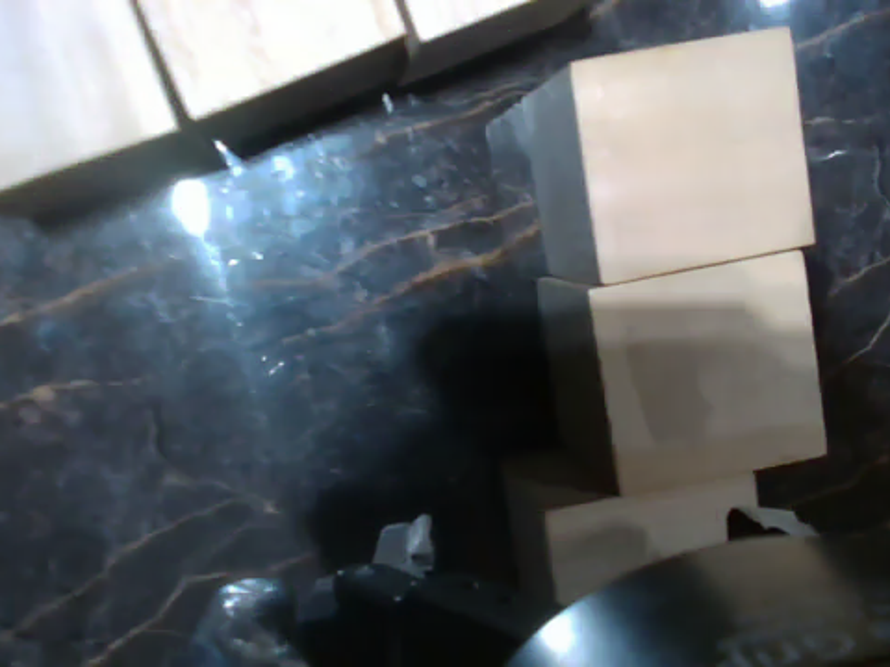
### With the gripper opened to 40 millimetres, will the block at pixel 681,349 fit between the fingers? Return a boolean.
false

